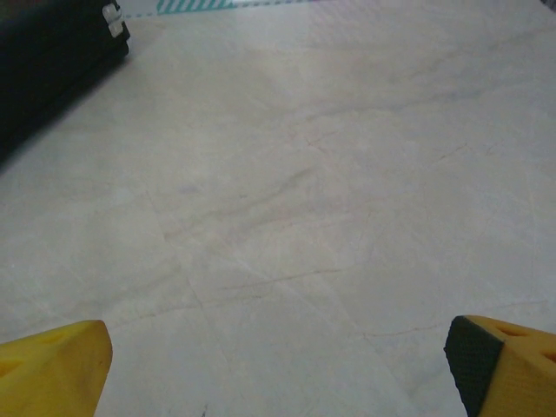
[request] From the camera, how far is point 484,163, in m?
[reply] 0.206 m
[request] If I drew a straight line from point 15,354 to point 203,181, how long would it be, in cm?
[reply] 15.0 cm
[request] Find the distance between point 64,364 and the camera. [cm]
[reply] 7.5 cm
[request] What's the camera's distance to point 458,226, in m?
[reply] 0.180 m
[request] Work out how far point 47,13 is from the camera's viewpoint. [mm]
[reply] 232 mm
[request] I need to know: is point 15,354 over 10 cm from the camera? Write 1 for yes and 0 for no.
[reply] 0
